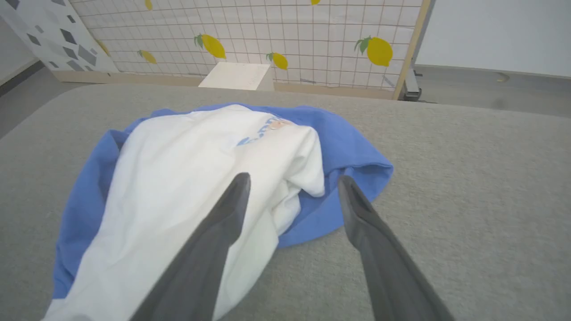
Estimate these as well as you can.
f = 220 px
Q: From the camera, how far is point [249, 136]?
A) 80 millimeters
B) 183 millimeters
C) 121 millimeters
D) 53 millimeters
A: B
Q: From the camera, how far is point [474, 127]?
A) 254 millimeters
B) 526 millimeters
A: A
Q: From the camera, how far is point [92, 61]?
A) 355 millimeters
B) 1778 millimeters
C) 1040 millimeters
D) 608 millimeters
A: C
